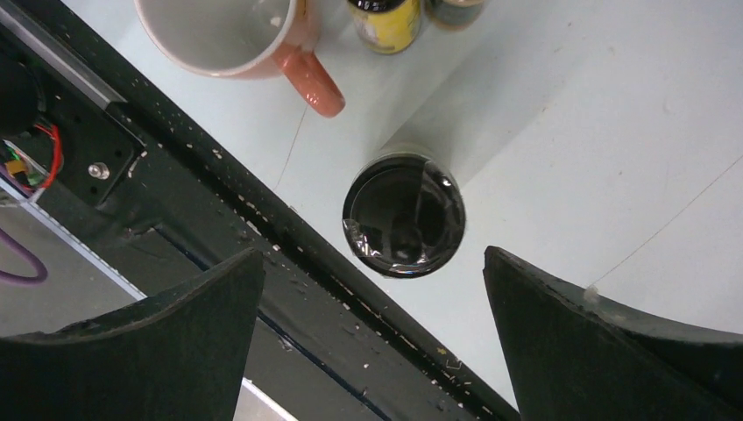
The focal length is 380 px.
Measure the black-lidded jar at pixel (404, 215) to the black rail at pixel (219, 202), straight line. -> 190 mm.
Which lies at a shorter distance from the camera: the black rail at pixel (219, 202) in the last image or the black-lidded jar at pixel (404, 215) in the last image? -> The black-lidded jar.
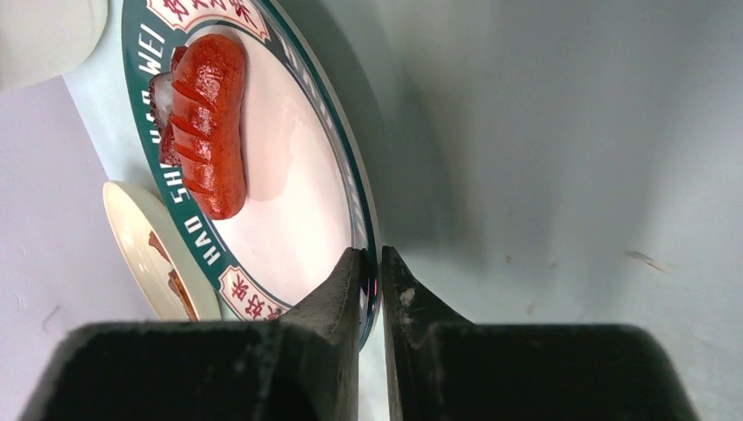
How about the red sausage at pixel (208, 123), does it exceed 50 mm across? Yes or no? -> No.
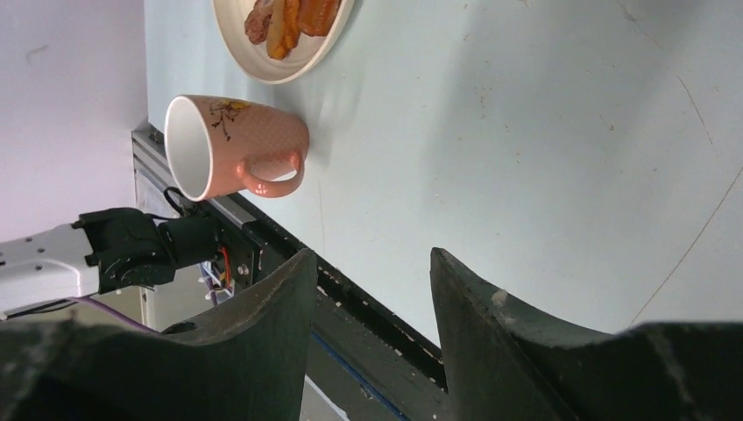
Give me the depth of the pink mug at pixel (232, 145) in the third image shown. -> 280 mm.
